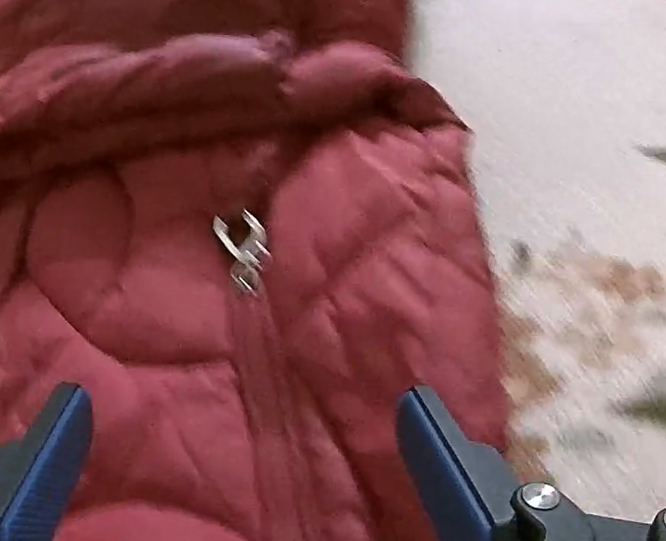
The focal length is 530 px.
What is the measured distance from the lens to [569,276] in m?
0.20

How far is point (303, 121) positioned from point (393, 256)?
0.09 meters

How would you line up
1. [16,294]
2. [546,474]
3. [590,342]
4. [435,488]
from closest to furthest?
[435,488], [546,474], [590,342], [16,294]

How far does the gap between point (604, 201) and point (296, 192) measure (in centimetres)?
14.0

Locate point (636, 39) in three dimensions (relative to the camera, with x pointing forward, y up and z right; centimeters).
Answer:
(26.3, 13.5, 19.2)

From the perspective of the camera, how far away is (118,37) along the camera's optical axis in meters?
0.25

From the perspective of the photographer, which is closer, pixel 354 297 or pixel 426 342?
pixel 426 342

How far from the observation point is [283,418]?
0.570 ft

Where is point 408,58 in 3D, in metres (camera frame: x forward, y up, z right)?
(0.289, 0.122, 0.047)

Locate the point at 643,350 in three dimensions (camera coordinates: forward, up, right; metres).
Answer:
(0.179, -0.031, 0.122)

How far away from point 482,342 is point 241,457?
0.09m

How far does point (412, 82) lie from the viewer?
23.0 centimetres

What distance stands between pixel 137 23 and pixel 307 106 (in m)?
0.11

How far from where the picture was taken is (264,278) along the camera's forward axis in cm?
20.4

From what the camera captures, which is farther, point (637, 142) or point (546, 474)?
point (637, 142)

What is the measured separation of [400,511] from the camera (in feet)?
0.47

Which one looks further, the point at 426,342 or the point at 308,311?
the point at 308,311

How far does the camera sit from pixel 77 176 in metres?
0.25

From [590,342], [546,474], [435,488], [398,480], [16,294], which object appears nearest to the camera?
[435,488]

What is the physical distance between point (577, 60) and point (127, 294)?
0.876 feet

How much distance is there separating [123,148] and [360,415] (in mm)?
176

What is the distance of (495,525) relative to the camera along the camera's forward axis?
0.245ft

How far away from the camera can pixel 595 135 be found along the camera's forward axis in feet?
0.78
